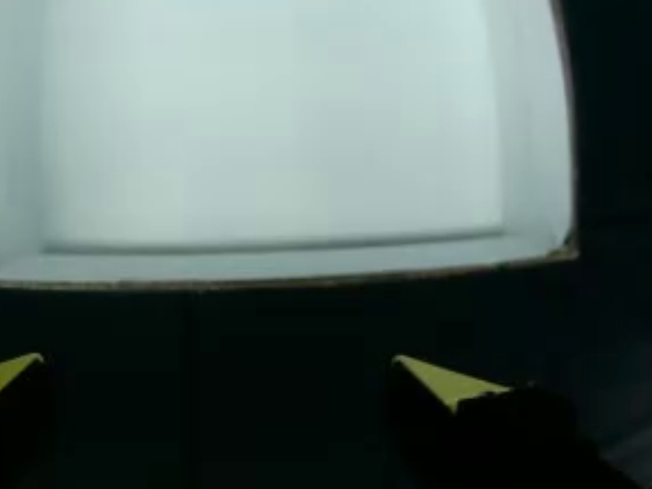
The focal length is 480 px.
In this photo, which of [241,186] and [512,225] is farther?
[512,225]

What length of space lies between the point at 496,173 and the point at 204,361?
10.97 inches

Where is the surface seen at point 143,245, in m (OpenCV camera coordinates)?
(-0.130, 0.002, 0.327)

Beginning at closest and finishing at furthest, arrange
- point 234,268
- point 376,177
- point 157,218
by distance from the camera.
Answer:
point 234,268
point 157,218
point 376,177

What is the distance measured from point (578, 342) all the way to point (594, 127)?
0.206m

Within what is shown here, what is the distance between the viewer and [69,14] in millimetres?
295

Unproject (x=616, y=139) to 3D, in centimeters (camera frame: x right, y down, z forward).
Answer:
(30.2, -9.3, 41.4)

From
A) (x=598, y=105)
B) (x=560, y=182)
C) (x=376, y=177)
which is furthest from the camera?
(x=598, y=105)

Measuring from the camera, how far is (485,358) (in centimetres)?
40.3

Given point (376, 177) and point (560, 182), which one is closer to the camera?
point (560, 182)

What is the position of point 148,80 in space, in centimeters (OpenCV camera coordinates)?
(-12.7, -11.9, 31.5)

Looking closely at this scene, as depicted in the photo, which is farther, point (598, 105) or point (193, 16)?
point (598, 105)

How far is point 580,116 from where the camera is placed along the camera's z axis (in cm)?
40.1

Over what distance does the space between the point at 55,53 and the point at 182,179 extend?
142mm

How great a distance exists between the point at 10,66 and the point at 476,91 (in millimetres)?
353

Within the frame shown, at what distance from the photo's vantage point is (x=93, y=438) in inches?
13.37

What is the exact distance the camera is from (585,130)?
0.403 meters

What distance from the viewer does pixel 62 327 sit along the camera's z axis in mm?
324

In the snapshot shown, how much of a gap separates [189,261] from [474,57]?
0.922 ft

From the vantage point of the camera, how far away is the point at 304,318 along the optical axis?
363mm

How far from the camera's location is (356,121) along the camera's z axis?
35.2 centimetres

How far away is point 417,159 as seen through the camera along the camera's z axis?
1.199 feet

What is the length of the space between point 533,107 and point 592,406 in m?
0.331
